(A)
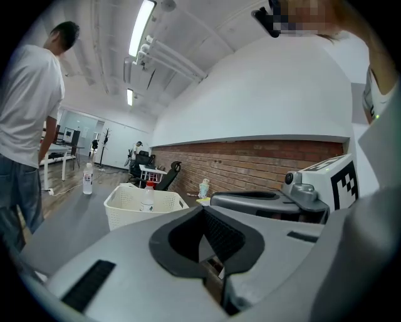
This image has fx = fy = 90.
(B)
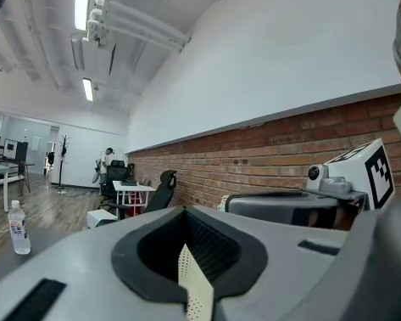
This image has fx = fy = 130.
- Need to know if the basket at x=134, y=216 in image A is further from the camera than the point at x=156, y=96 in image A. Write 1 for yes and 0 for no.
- 0
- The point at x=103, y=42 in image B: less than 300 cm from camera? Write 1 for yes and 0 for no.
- 1
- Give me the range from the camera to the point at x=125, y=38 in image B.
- The point at x=125, y=38 in image B lies at roughly 142 cm from the camera.
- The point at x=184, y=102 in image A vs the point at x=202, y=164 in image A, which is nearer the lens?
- Of the two, the point at x=184, y=102 in image A and the point at x=202, y=164 in image A, the one nearest the camera is the point at x=202, y=164 in image A.
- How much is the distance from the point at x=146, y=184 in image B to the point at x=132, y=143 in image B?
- The point at x=146, y=184 in image B and the point at x=132, y=143 in image B sit about 159 cm from each other.
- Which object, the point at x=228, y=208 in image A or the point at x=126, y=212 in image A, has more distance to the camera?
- Of the point at x=228, y=208 in image A and the point at x=126, y=212 in image A, the one farther from the camera is the point at x=126, y=212 in image A.
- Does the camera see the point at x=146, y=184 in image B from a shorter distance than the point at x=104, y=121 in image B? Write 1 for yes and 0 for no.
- 1
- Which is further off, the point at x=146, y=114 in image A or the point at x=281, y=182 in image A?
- Of the pair the point at x=146, y=114 in image A and the point at x=281, y=182 in image A, the one farther out is the point at x=146, y=114 in image A.
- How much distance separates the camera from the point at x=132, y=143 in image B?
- The scene depth at the point at x=132, y=143 in image B is 311 cm.
